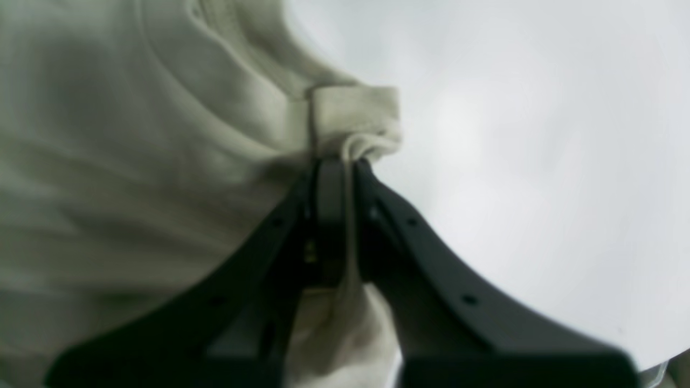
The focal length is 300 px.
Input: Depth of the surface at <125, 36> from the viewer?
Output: around 0.119 m
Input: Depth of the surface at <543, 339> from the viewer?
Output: around 0.049 m
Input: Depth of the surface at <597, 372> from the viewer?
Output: around 0.039 m
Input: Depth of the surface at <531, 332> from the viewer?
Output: around 0.050 m
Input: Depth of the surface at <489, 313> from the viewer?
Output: around 0.054 m
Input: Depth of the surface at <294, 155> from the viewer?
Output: around 0.129 m
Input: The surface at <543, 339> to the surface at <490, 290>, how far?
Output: around 0.013 m
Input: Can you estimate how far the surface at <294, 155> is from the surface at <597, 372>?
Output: around 0.114 m
